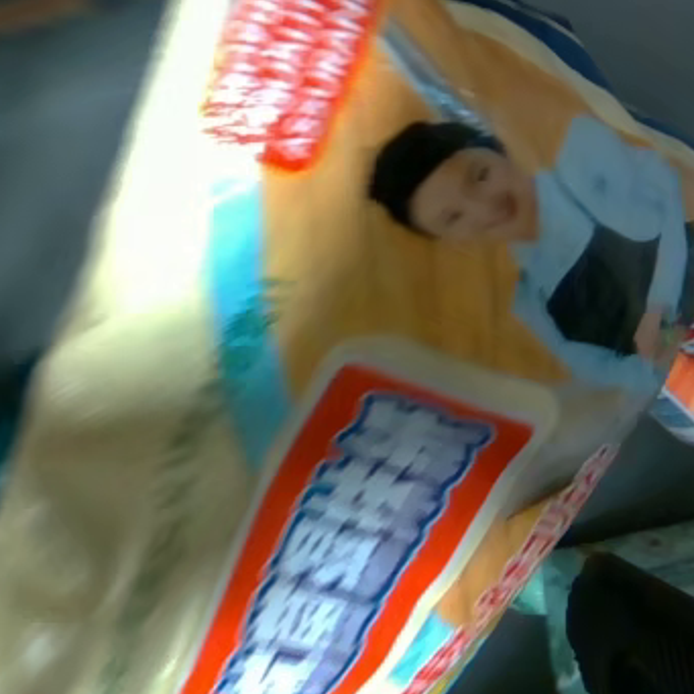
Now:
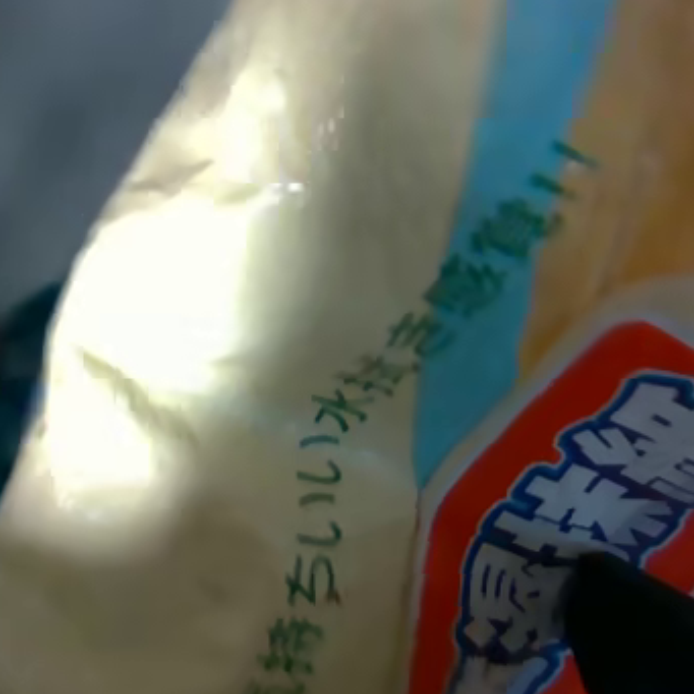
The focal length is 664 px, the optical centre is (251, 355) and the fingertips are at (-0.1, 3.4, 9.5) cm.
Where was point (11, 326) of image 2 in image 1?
[24, 363]
